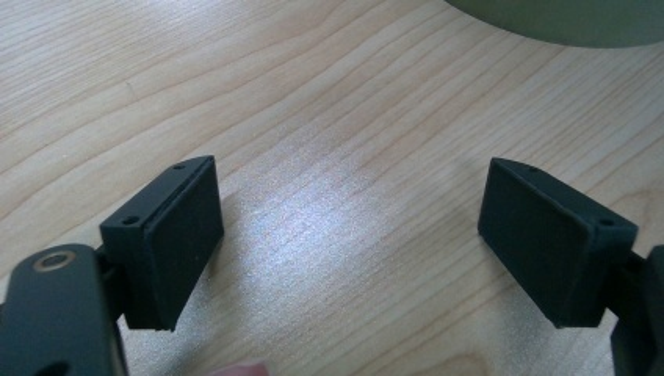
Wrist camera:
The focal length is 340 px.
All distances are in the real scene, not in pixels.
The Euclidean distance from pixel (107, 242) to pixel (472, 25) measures 147 millimetres.
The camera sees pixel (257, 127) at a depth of 116 millimetres.
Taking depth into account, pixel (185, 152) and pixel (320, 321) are 68 millimetres apart.
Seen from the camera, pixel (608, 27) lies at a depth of 126 millimetres.
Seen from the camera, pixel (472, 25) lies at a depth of 139 millimetres.
